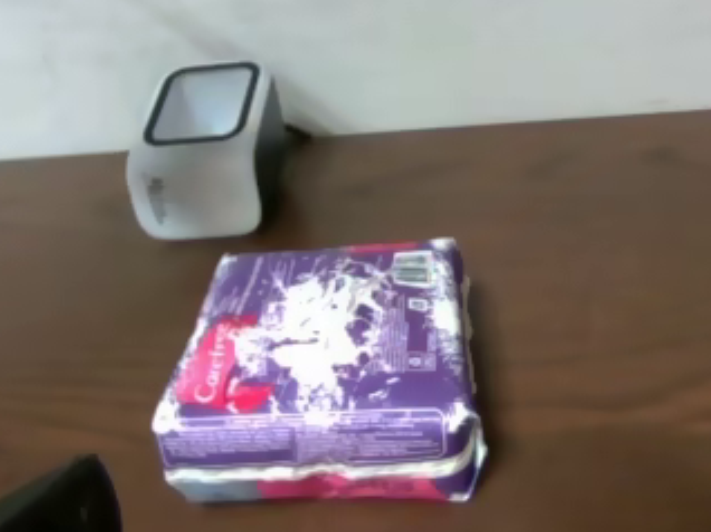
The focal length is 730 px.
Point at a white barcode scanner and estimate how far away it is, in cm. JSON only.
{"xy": [206, 157], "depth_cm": 47.0}
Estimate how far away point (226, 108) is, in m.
0.50
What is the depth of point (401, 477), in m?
0.28
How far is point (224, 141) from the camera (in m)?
0.47
